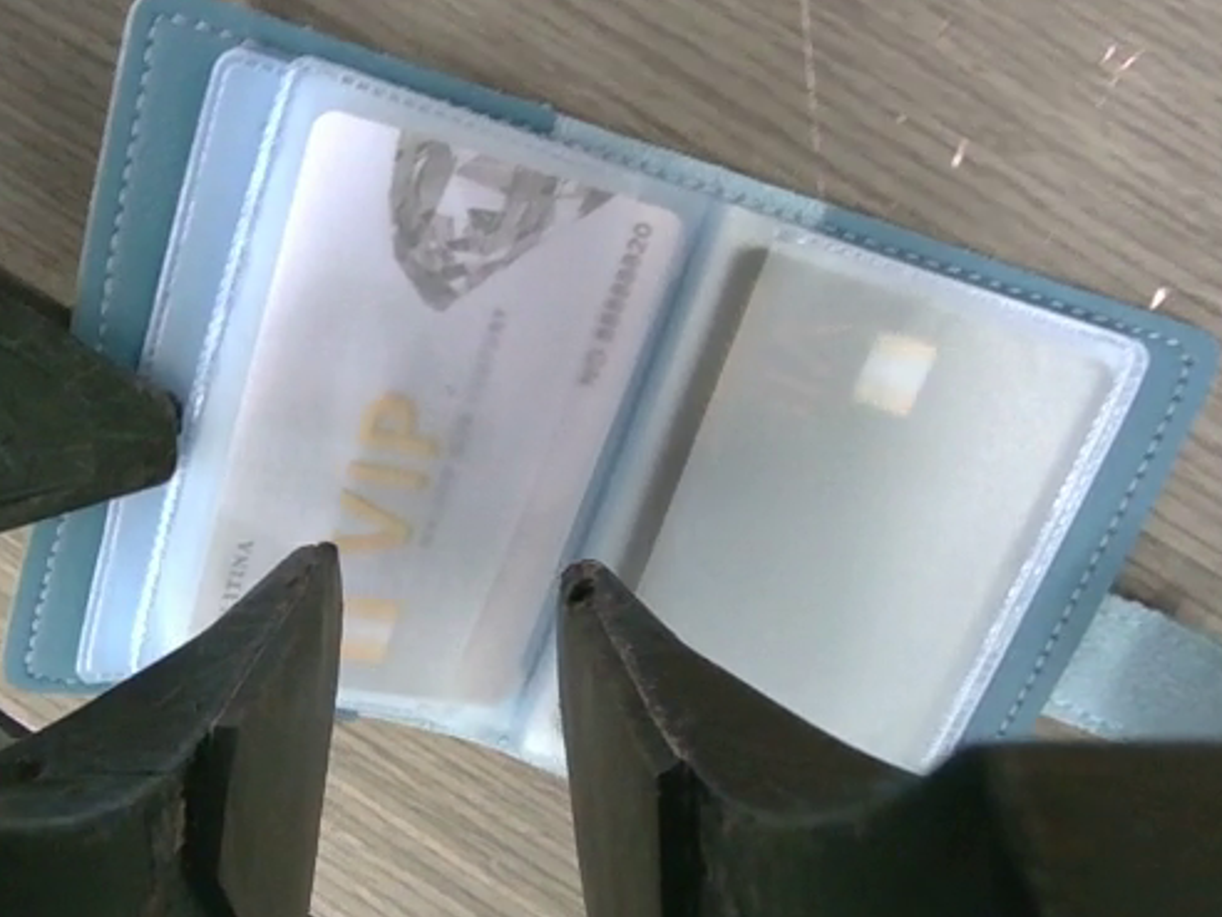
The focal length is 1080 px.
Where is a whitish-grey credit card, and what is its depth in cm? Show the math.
Pixel: (475, 272)
Opposite edges: (254, 352), (595, 474)
Size in the image = sqrt((595 - 254)^2 + (474 - 352)^2) = 362 px
Real size ≈ 5.3 cm
Depth = focal length * real size / size in the image = 1080 * 5.3 / 362 = 15.8 cm
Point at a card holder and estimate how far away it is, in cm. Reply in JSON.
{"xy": [527, 346], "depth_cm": 15.2}
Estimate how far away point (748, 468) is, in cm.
16.5
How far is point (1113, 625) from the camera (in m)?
0.163
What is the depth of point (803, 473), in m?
0.164
